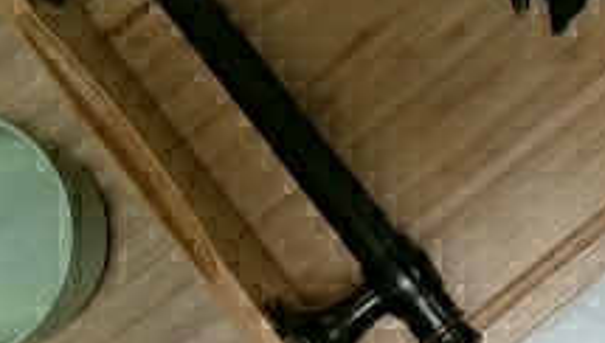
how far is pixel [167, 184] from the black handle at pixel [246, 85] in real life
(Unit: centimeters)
5.4 cm.
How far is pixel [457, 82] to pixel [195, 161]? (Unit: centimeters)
13.8 cm.
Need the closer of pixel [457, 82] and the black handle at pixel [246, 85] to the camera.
The black handle at pixel [246, 85].
